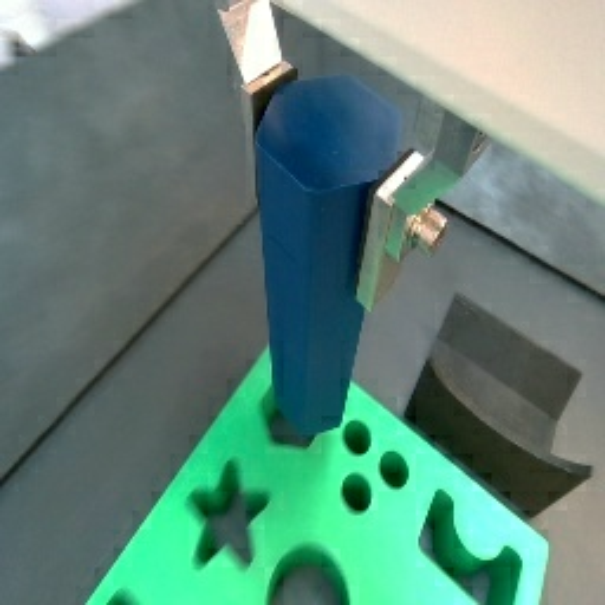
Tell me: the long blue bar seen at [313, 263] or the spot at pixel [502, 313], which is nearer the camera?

the long blue bar seen at [313, 263]

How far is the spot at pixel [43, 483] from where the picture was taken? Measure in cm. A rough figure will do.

31 cm

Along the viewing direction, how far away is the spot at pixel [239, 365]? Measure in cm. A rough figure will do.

37 cm

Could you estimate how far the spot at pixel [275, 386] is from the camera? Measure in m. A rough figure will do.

0.24 m

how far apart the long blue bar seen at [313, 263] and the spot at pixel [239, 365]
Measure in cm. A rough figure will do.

25 cm

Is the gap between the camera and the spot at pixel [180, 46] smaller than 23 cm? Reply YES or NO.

NO

